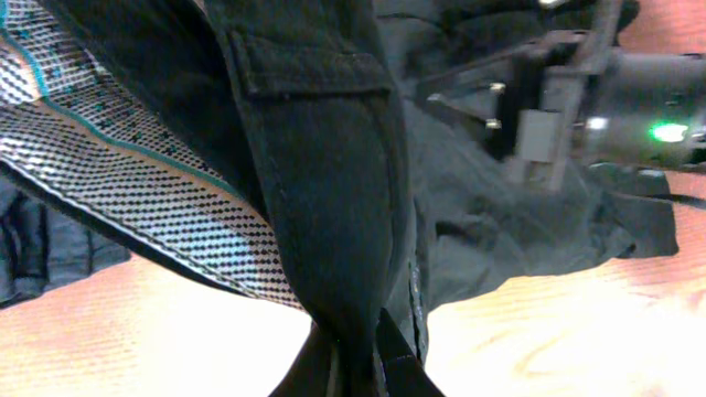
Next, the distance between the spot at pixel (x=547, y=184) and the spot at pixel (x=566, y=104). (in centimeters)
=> 4 centimeters
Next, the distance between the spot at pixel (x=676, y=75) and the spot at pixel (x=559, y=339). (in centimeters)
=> 32 centimeters
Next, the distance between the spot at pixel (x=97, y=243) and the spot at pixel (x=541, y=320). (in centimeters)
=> 41 centimeters
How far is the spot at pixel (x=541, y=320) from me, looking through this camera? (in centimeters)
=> 38 centimeters
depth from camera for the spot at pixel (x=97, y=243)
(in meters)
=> 0.26 meters
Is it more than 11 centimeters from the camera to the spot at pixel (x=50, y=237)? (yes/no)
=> yes
